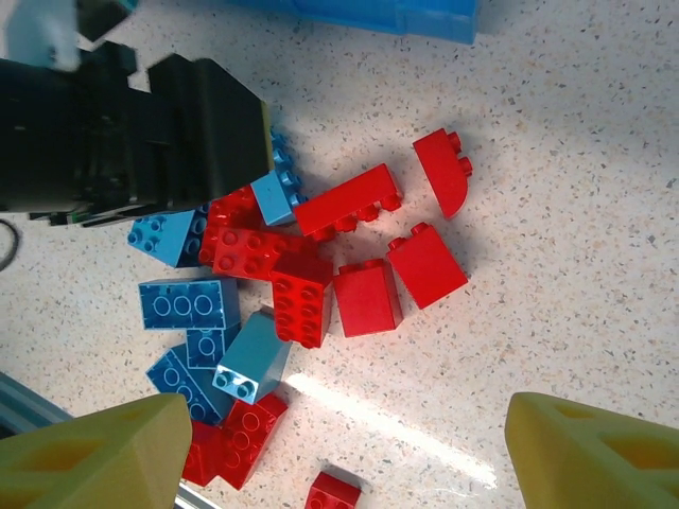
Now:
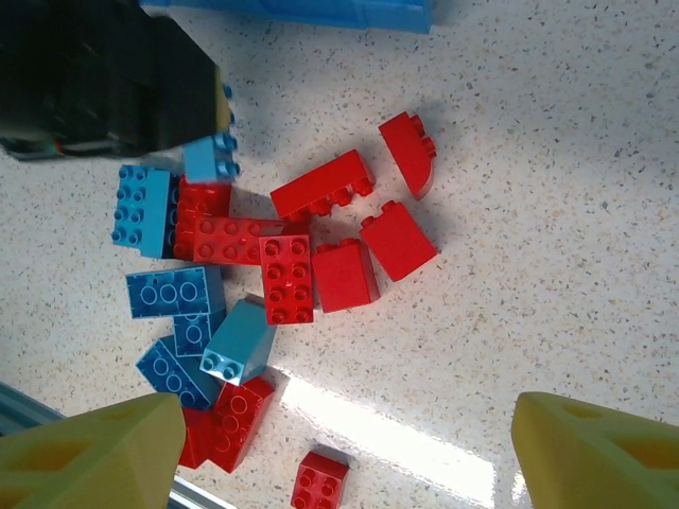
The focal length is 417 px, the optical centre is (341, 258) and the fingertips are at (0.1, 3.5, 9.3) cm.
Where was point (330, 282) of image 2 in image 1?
[351, 306]
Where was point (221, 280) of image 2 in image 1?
[237, 291]
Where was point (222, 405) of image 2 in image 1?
[233, 421]
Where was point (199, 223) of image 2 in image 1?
[223, 234]
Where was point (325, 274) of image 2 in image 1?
[346, 296]
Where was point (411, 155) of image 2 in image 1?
[446, 176]
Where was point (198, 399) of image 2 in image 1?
[209, 412]
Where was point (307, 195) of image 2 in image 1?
[332, 212]
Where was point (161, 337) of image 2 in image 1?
[173, 346]
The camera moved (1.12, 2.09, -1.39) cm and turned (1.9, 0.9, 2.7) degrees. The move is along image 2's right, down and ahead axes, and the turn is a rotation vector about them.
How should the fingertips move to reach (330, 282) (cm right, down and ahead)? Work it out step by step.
Match in image 1: (351, 306)
Lens distortion: small
Corrected for the turn = (351, 306) rotated by (-1.9, -0.9, -2.7) degrees = (347, 320)
Parallax in y = 320 - 282 = 38 px
Pixels from centre = 320 - 258 = 62 px
Depth = (focal length * move down - pixels from centre * move ahead) / parallax = (417 * 2.09 - 62 * (-1.39)) / 38 = (871.53 - (-86.18)) / 38 = 957.71 / 38 = 25.2 cm
Right of the camera = (x - centre x) * depth / focal length = (330 - 341) * 25.2 / 417 = -0.7 cm
Down from the camera = (y - centre y) * depth / focal length = (282 - 258) * 25.2 / 417 = 1.5 cm
Offset = (right, down, depth) - fingertips = (-0.7, 1.5, 25.2) - (0.1, 3.5, 9.3) = (-0.8, -2.0, 15.9) cm
Is that point where the fingertips would close? no
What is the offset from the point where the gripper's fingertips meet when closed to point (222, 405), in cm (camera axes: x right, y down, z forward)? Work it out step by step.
Match in image 1: (233, 421)
Lens distortion: small
Corrected for the turn = (233, 421) rotated by (-1.9, -0.9, -2.7) degrees = (233, 443)
Parallax in y = 443 - 405 = 38 px
Pixels from centre = 443 - 258 = 185 px
Depth = (focal length * move down - pixels from centre * move ahead) / parallax = (417 * 2.09 - 185 * (-1.39)) / 38 = (871.53 - (-257.15)) / 38 = 1128.68 / 38 = 29.7 cm
Right of the camera = (x - centre x) * depth / focal length = (222 - 341) * 29.7 / 417 = -8.5 cm
Down from the camera = (y - centre y) * depth / focal length = (405 - 258) * 29.7 / 417 = 10.5 cm
Offset = (right, down, depth) - fingertips = (-8.5, 10.5, 29.7) - (0.1, 3.5, 9.3) = (-8.6, 7.0, 20.4) cm
Is that point where the fingertips would close? no
